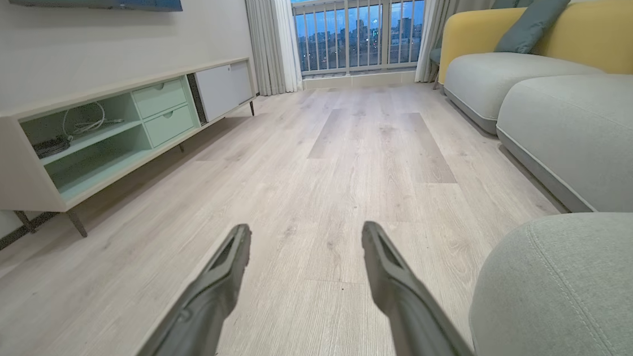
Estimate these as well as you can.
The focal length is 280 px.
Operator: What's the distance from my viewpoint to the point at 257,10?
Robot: 3.42 m
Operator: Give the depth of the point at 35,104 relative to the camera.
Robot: 1.07 m
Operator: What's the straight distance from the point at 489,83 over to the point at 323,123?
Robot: 1.19 m
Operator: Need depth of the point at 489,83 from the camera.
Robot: 1.65 m
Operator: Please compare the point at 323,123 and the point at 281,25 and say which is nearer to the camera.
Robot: the point at 323,123
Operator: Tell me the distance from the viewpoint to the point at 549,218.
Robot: 0.45 m
